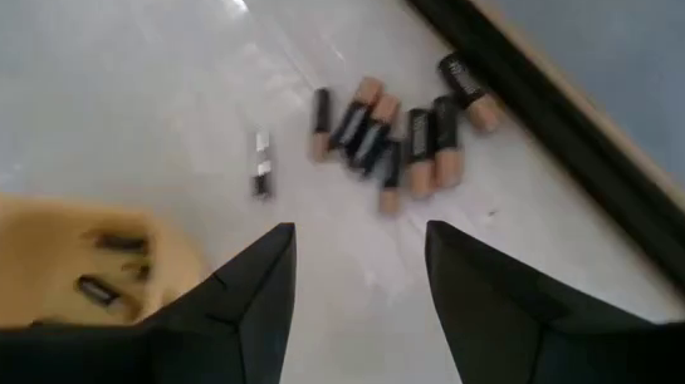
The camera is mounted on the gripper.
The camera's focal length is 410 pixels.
end effector approach offset of the black frame rail seen at [551, 114] (centimeters) ... 10.8
planar gripper move to the black frame rail seen at [551, 114] (centimeters; count right and up as positive) ... +10.5, +1.3
